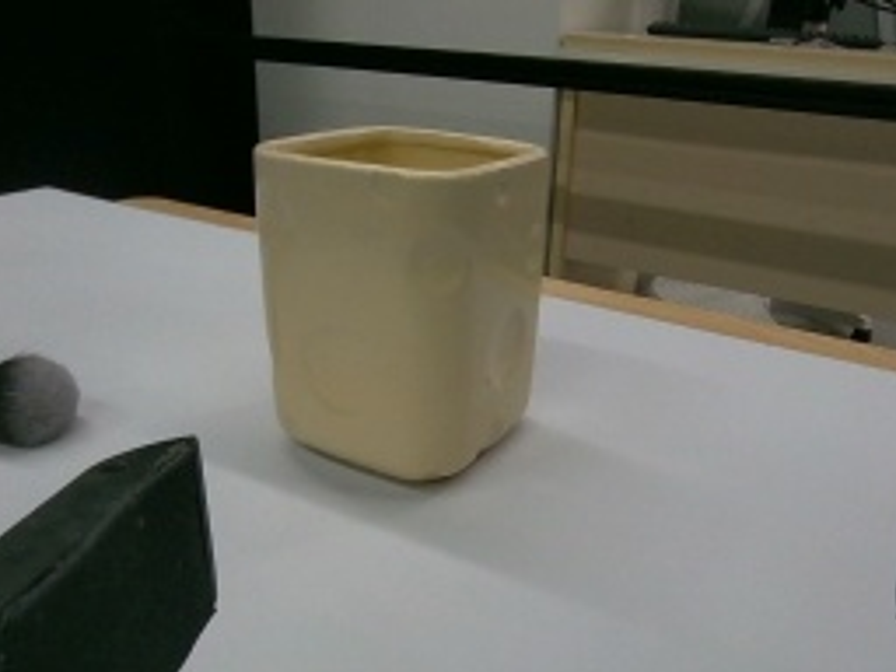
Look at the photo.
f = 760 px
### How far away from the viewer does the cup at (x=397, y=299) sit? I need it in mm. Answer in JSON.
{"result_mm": 232}

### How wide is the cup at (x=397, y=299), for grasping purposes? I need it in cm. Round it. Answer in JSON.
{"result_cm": 10}

